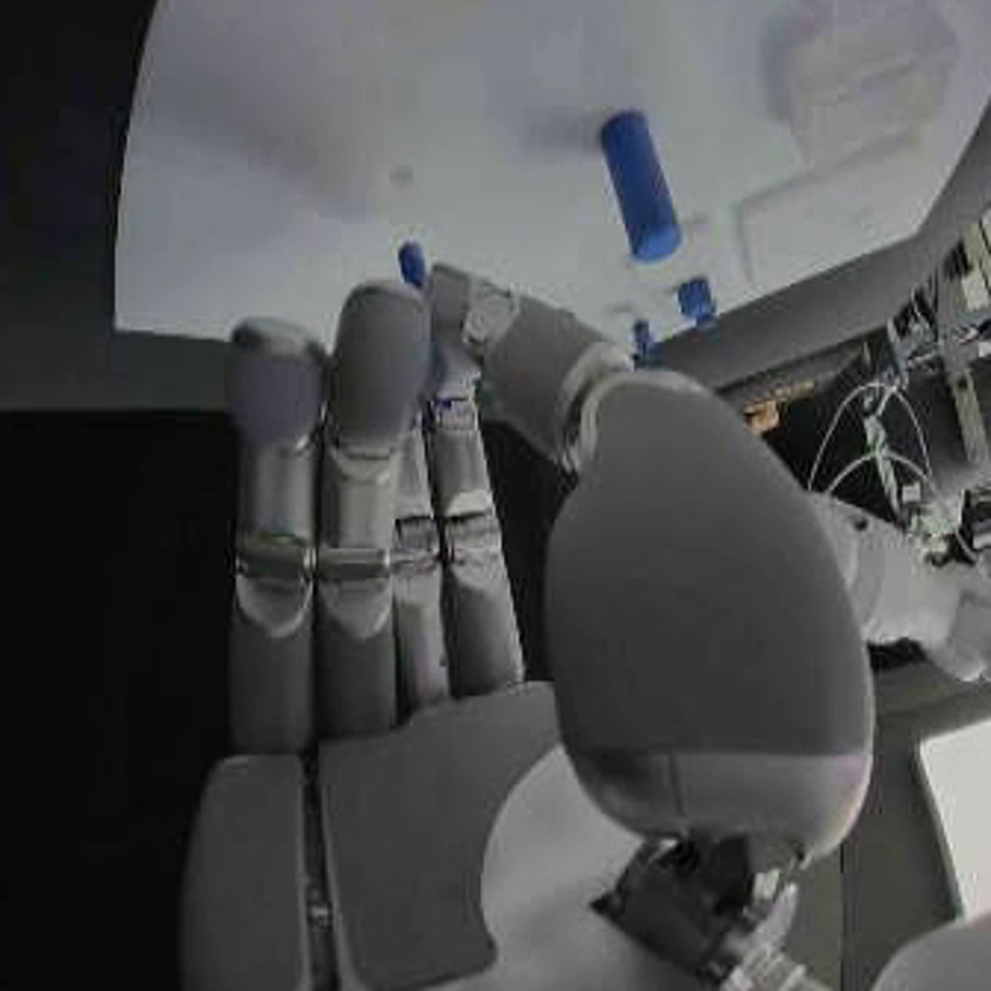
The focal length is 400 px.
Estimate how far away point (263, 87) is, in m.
0.07
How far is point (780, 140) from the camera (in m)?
0.13
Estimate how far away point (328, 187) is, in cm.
11.4
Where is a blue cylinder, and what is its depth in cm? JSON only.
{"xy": [650, 222], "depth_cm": 10.4}
